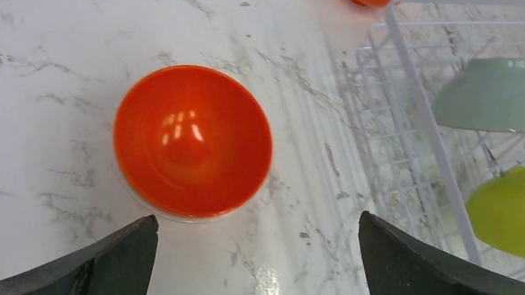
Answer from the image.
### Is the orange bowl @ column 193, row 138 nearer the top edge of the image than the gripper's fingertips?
yes

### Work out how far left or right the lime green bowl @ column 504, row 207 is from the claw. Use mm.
222 right

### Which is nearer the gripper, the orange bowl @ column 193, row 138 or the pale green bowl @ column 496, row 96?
orange bowl

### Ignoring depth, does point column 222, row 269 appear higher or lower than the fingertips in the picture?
lower

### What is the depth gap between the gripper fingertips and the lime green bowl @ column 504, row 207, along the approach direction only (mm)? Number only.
100

